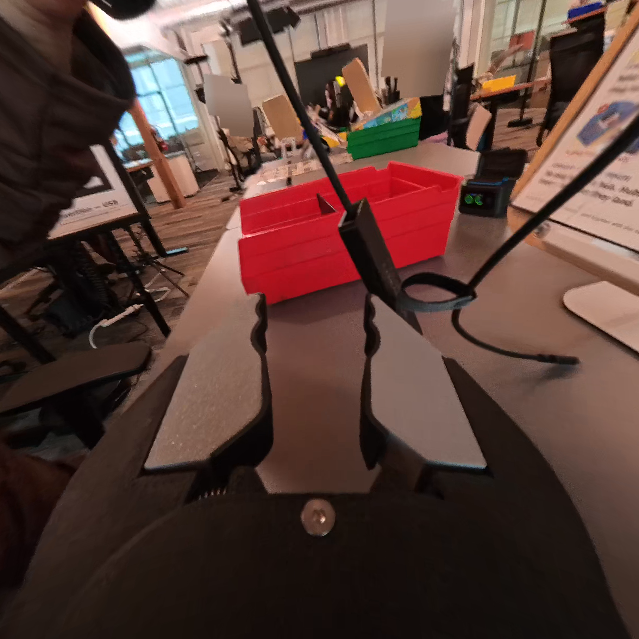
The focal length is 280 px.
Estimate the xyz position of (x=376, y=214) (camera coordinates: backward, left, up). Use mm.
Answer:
(-341, -68, 126)

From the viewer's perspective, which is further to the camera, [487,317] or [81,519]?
[487,317]

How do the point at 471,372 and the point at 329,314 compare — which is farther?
the point at 329,314

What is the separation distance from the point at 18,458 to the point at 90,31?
1.447 feet

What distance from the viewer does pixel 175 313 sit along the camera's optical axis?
1993 mm

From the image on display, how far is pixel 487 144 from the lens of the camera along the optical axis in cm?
382.4

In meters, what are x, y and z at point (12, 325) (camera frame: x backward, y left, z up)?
(-1.134, 1.244, -0.021)

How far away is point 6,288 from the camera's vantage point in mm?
3269

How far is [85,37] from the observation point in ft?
0.660

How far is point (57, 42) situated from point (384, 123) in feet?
3.808

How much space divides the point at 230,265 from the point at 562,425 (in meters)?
0.506

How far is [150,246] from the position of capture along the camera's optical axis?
132.46 inches

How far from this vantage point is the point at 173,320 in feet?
6.278

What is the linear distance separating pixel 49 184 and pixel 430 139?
2308mm

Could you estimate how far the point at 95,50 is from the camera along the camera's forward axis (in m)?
0.210

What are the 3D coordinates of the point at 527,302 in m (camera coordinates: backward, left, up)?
(-0.302, -0.219, 0.018)

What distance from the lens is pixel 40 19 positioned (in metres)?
0.160

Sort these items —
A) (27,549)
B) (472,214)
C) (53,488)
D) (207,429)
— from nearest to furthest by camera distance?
(207,429) → (27,549) → (53,488) → (472,214)

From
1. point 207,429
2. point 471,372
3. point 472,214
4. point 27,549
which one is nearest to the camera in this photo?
point 207,429

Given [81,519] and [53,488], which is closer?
[81,519]

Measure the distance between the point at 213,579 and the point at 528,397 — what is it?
0.248 meters

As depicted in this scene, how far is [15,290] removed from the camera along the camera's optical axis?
314.2cm

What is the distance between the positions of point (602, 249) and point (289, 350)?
0.263 m
